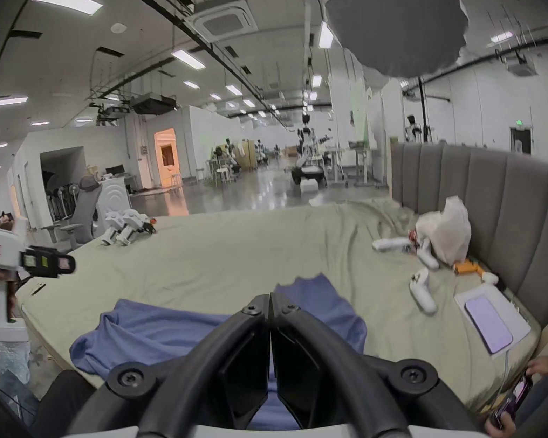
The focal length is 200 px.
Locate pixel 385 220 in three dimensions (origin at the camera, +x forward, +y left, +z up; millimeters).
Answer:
(811, -506, -9)

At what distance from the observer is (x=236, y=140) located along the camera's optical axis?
737.3 centimetres

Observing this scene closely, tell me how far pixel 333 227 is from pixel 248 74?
8.747m

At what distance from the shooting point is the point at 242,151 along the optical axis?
7.312 metres

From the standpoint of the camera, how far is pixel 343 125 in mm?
5321

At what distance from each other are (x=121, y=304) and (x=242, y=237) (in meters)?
0.550

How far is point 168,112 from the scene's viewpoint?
20.759ft

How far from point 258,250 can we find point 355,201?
0.692 meters

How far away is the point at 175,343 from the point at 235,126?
812.4 cm

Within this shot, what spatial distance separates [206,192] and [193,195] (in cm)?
34.4

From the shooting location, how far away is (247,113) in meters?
7.168

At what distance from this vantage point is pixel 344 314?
1.265 feet

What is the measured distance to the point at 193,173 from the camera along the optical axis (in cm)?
690.0

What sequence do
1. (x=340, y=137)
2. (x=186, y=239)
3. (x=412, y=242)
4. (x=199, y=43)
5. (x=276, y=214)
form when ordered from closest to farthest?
1. (x=412, y=242)
2. (x=186, y=239)
3. (x=276, y=214)
4. (x=199, y=43)
5. (x=340, y=137)

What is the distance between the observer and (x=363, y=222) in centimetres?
83.4

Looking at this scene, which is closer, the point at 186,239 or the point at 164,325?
the point at 164,325

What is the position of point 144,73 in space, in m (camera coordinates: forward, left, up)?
(3.751, 3.634, 4.022)

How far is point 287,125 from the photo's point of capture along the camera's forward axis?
23.663ft

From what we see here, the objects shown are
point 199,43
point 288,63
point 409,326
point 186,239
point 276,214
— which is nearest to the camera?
point 409,326

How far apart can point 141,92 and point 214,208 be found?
6.708 metres

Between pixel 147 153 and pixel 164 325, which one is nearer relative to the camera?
pixel 164 325

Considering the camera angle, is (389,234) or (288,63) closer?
(389,234)

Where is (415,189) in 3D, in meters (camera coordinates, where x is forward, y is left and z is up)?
(0.803, -0.684, 0.135)
